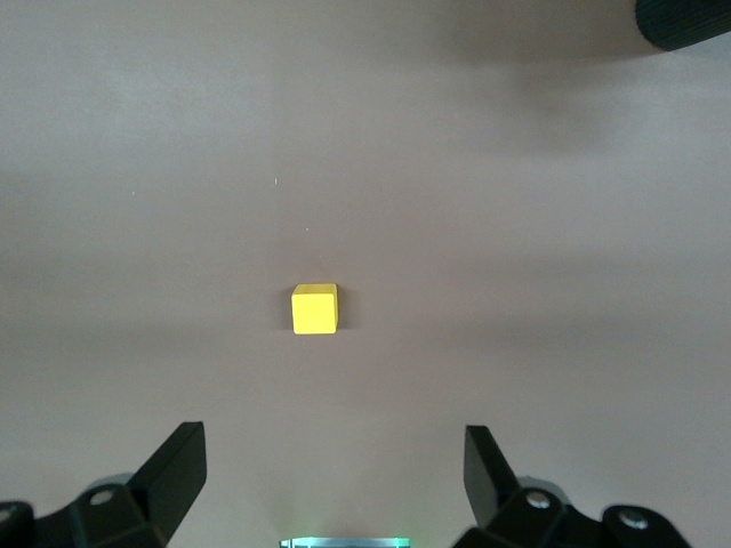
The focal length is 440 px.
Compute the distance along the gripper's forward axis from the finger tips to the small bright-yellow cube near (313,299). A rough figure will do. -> It's 14 in.
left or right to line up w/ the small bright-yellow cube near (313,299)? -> Left, I think.
